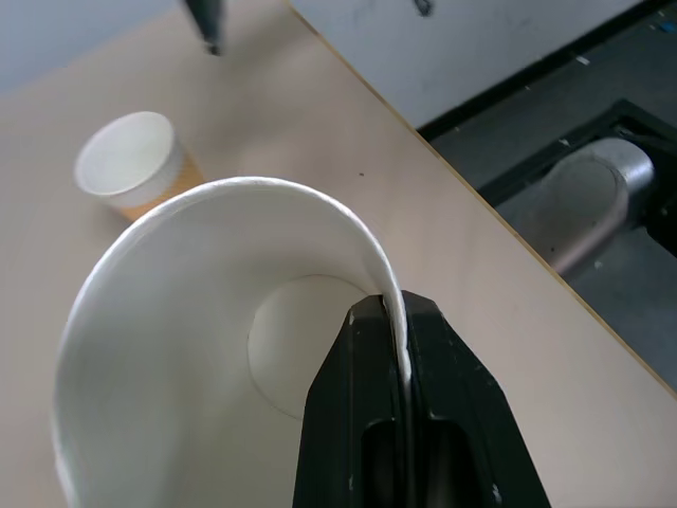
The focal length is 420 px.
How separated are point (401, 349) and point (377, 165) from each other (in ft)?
0.842

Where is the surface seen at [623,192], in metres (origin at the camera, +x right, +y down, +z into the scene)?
(0.251, -0.056, 0.363)

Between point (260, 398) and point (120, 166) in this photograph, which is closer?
point (260, 398)

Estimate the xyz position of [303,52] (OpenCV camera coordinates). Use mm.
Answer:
(-33, -190, 386)

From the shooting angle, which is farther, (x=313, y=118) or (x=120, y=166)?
(x=313, y=118)

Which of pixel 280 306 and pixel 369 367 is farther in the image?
pixel 280 306

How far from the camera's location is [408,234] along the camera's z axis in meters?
0.282

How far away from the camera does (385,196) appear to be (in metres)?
0.299

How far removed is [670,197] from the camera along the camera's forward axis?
0.371 m

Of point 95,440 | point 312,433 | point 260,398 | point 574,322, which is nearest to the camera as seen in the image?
point 312,433

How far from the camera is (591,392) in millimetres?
221

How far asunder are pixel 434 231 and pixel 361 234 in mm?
206

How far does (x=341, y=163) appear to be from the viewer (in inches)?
12.58

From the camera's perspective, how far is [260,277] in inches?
5.27

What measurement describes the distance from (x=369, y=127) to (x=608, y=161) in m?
0.230

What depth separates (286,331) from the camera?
5.63 inches

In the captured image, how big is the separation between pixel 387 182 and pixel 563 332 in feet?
0.493

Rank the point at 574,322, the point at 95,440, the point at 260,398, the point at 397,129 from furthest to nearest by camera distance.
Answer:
the point at 397,129
the point at 574,322
the point at 260,398
the point at 95,440

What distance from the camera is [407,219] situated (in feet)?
0.941

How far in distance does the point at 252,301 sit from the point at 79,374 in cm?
6.4

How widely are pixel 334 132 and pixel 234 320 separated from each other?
233 mm

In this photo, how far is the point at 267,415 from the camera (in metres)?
0.135

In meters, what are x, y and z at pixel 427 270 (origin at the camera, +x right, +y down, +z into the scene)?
(0.057, 0.009, 0.268)
